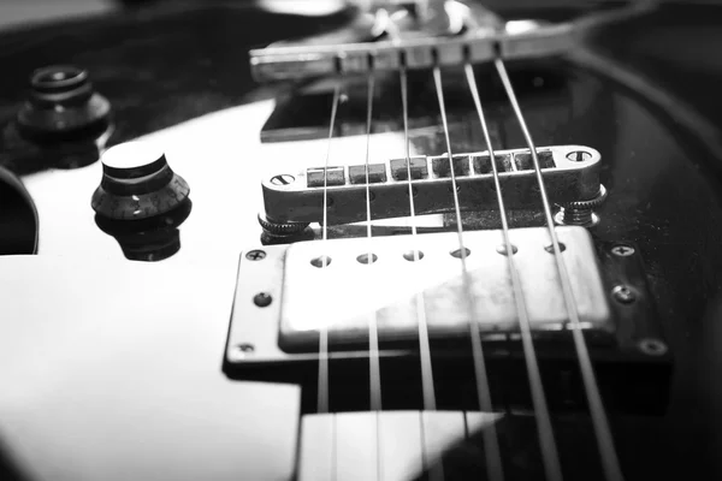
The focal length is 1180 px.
real length of the tune-o-matic bridge at <431, 184>: 3 inches
distance camera to the tune-o-matic bridge at <431, 184>: 12 inches
